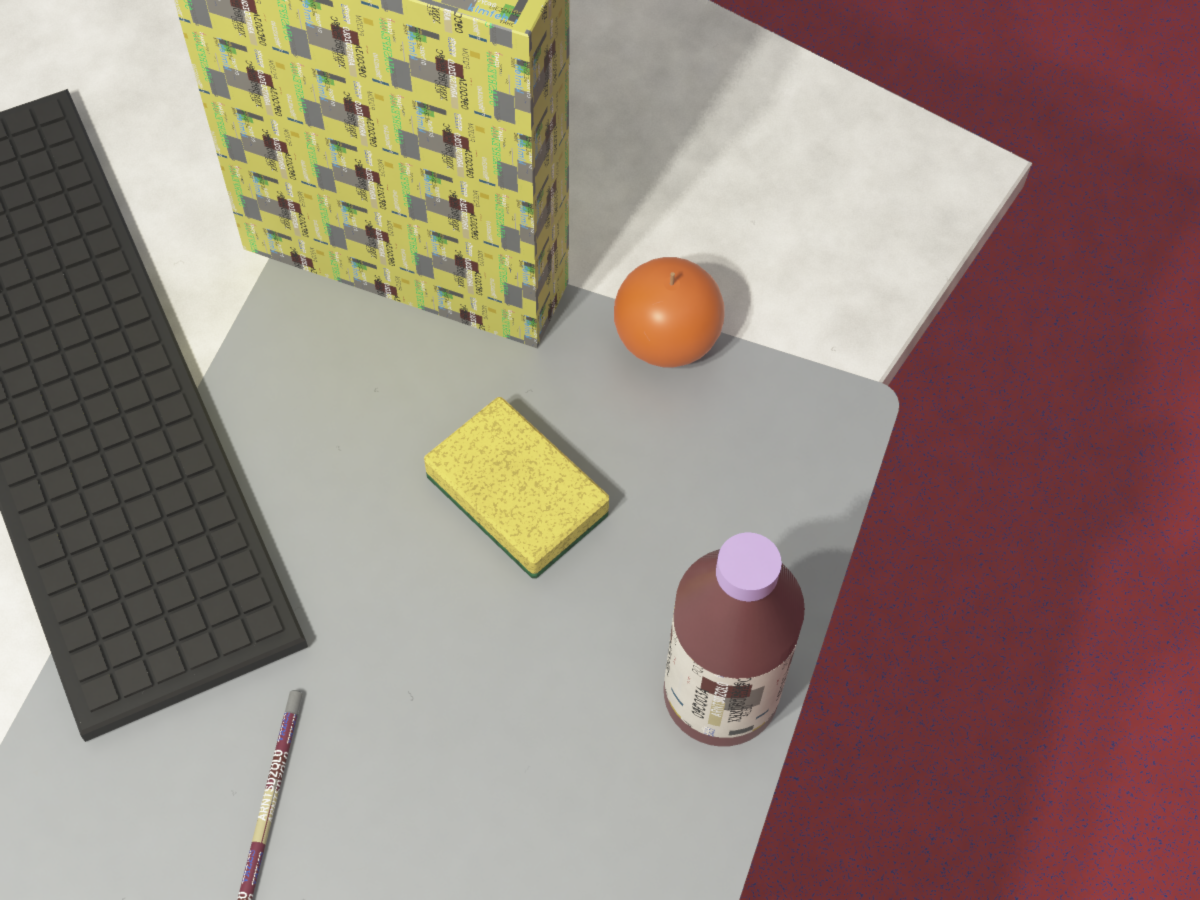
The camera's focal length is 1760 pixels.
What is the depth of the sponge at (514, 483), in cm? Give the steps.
Actual size ≈ 9.8 cm
Edges: (457, 429), (576, 543)
Apparent size = sqrt((576 - 457)^2 + (543 - 429)^2) = 165 px
Distance from the camera = focal length * actual size / apparent size = 1760 * 9.8 / 165 = 104.5 cm
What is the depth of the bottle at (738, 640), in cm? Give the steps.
Actual size ≈ 6.2 cm
Edges: (672, 621), (792, 656)
Apparent size = sqrt((792 - 672)^2 + (656 - 621)^2) = 125 px
Distance from the camera = focal length * actual size / apparent size = 1760 * 6.2 / 125 = 87.3 cm
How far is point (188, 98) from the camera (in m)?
1.18
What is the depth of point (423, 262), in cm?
104.8
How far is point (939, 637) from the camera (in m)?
1.92
